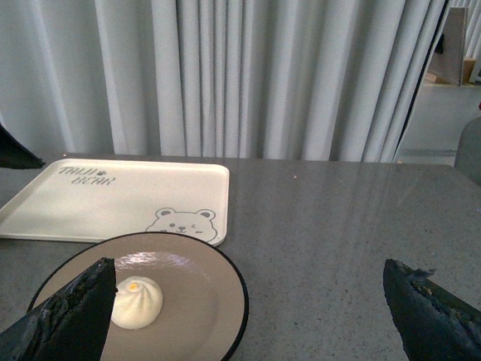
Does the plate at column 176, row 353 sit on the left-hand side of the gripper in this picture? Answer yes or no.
Yes.
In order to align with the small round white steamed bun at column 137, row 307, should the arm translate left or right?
Left.
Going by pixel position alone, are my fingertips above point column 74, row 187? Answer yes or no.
No.
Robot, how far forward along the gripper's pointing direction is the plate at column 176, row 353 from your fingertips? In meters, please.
About 0.124 meters.
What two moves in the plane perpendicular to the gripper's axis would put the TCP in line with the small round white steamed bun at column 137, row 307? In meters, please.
0.087 meters left / 0.193 meters down.
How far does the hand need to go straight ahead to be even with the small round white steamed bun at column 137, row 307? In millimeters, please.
About 153 millimeters.
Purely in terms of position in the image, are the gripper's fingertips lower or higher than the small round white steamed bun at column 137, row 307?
Higher.
